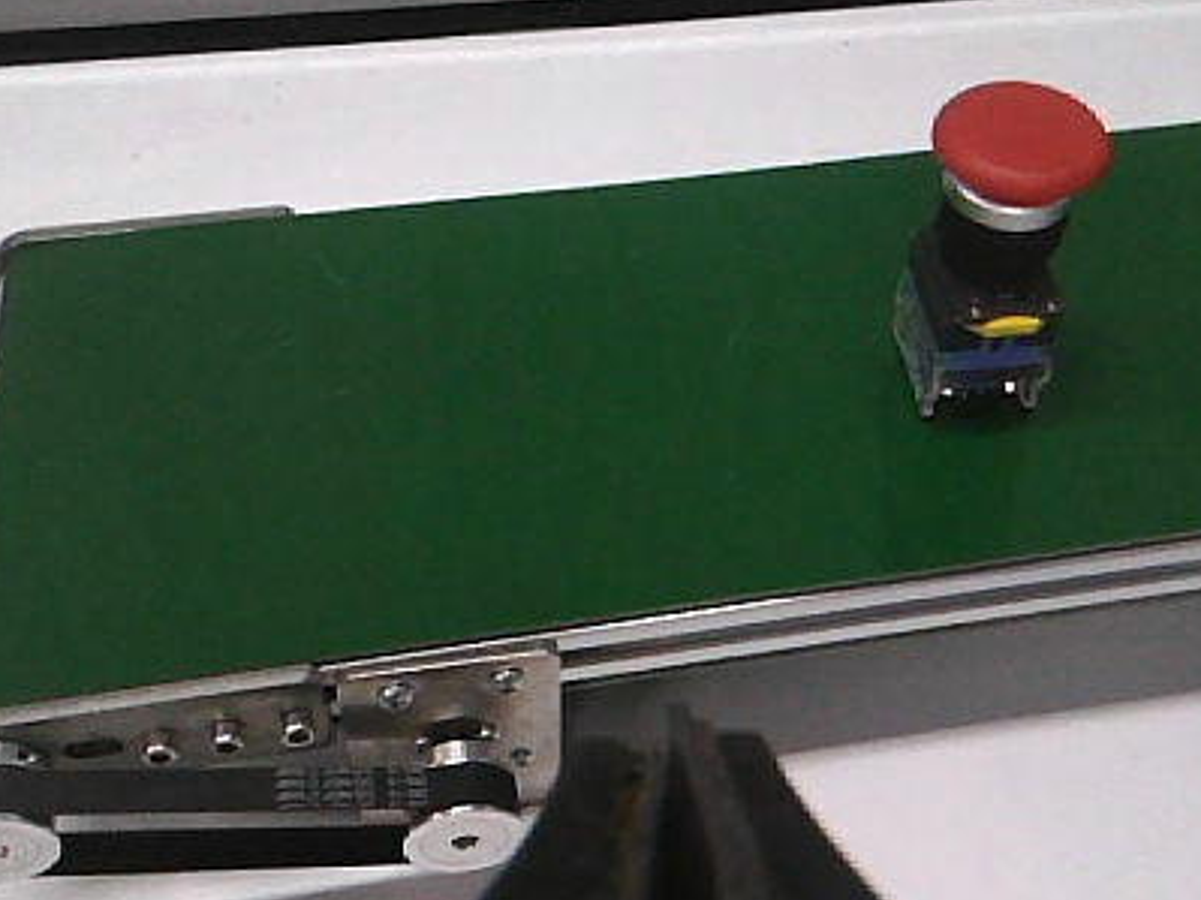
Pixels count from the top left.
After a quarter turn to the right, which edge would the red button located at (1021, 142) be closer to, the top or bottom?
Bottom.
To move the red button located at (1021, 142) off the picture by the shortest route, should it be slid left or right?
Right.
